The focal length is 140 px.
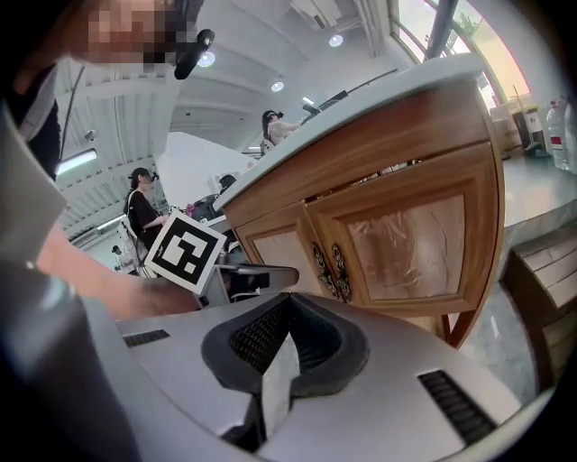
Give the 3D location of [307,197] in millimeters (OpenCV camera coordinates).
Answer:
(30, -47, 225)

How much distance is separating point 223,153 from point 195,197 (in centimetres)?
209.0

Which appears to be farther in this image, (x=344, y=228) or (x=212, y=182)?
(x=212, y=182)

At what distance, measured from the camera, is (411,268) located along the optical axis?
0.558 feet

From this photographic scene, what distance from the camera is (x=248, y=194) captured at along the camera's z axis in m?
0.307

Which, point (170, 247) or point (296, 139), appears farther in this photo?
point (296, 139)

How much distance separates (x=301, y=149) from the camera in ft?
0.626

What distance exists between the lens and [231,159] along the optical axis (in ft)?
13.684

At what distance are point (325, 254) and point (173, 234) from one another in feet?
0.763

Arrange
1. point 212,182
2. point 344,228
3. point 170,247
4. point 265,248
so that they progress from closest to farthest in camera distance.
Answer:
point 170,247, point 344,228, point 265,248, point 212,182

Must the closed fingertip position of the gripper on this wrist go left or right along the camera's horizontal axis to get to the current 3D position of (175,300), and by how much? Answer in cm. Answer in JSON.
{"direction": "left", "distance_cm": 11.4}

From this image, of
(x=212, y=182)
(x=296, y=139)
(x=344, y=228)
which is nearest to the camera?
(x=296, y=139)

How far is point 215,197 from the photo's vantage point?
2274 millimetres

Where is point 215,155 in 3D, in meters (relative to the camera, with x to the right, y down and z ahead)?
(-2.352, -2.202, 3.716)

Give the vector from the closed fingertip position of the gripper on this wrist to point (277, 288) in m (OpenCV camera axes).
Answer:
(-0.011, 0.034, 0.071)

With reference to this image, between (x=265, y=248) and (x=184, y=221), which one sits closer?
(x=184, y=221)

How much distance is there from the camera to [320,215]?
0.723ft

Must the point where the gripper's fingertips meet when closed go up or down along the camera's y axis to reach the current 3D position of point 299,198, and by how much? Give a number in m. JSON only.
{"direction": "up", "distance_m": 0.099}

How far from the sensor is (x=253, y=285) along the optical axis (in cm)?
15.8

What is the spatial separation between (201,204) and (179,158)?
6.190 ft

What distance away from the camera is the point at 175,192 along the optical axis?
2346 millimetres

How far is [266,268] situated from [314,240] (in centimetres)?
11.5

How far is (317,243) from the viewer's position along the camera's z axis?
0.815 ft

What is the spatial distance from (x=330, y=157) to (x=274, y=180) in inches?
4.44

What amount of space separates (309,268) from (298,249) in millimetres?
51

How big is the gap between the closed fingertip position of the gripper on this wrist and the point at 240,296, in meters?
0.078

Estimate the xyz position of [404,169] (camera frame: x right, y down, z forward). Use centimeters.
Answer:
(13.7, -6.8, 12.9)
